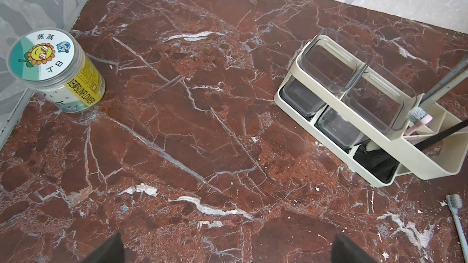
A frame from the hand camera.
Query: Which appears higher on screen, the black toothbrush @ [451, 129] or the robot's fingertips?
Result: the black toothbrush @ [451, 129]
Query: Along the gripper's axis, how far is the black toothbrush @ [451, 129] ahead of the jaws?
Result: around 16 centimeters
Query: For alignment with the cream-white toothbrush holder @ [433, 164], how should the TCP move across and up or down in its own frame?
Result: 24 centimeters right, 6 centimeters down
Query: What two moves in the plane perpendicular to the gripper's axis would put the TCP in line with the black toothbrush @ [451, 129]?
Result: 27 centimeters right, 3 centimeters down
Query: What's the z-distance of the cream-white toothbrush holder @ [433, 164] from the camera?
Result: around 24 centimeters
